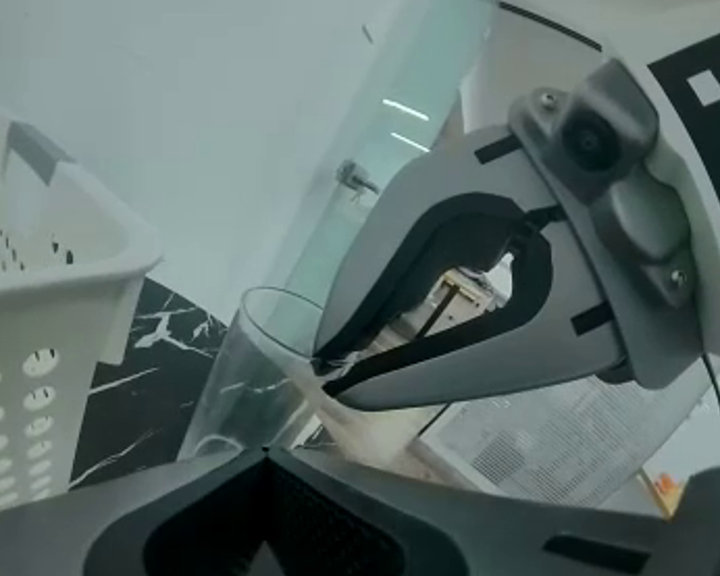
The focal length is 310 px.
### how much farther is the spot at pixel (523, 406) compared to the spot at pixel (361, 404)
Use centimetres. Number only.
165.2

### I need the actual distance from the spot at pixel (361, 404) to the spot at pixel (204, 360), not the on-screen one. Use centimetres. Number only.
30.2

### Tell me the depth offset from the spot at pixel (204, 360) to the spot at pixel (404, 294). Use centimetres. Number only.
-21.2

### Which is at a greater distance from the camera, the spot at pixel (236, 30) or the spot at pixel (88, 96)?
spot at pixel (236, 30)

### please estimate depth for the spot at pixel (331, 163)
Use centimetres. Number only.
104.8

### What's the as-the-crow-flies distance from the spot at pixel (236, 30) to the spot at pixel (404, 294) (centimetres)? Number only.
65.2

